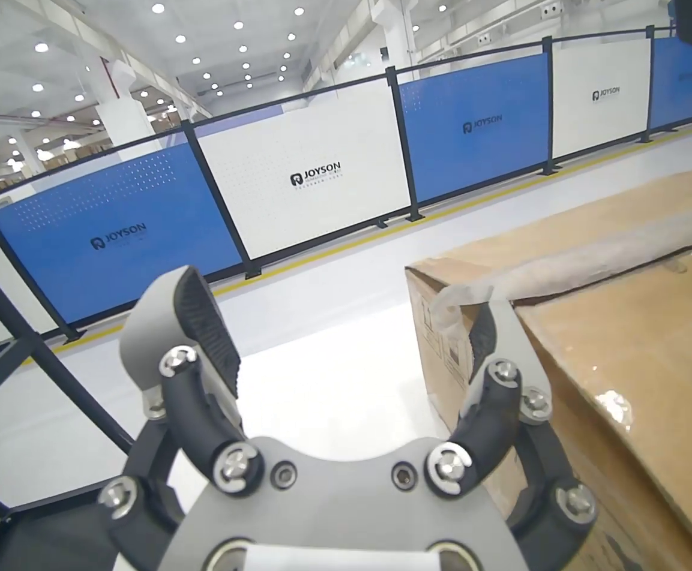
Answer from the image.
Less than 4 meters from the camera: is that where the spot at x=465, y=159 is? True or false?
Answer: true
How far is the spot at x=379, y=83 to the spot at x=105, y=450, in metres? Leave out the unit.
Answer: 2.65
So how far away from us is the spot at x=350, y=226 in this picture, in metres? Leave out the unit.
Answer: 2.44
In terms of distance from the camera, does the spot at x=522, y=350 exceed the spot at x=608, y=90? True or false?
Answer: false
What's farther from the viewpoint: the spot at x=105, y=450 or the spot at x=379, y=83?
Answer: spot at x=379, y=83
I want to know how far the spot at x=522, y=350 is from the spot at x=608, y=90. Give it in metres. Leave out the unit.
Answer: 3.90
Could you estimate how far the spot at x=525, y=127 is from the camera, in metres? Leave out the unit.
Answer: 2.45
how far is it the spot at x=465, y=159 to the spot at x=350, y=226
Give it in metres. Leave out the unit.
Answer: 1.16
